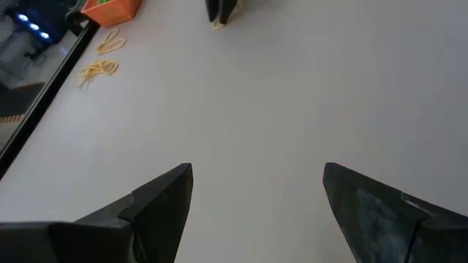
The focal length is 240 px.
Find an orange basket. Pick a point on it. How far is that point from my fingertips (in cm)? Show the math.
Where the fingertips would meet: at (258, 175), depth ~ 11.0 cm
Orange basket: at (114, 12), depth ~ 53.1 cm
Forward = object depth - fingertip depth = 53.1 - 11.0 = 42.1 cm
Right of the fingertips ~ -28.6 cm
Down from the fingertips ~ -29.6 cm
Total distance = sqrt(forward**2 + right**2 + down**2) = sqrt(42.1**2 + (-28.6)**2 + (-29.6)**2) = 58.9 cm
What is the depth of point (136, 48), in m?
0.489
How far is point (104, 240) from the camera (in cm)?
4.8
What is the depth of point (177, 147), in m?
0.322
